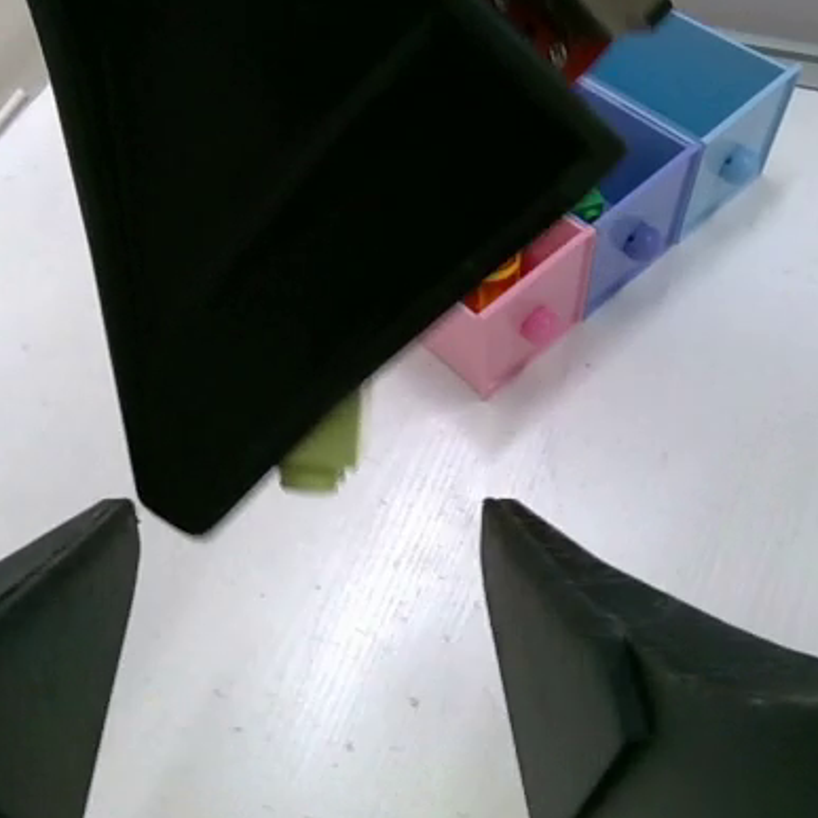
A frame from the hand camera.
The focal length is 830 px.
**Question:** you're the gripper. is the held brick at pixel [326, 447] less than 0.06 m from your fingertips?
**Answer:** Yes

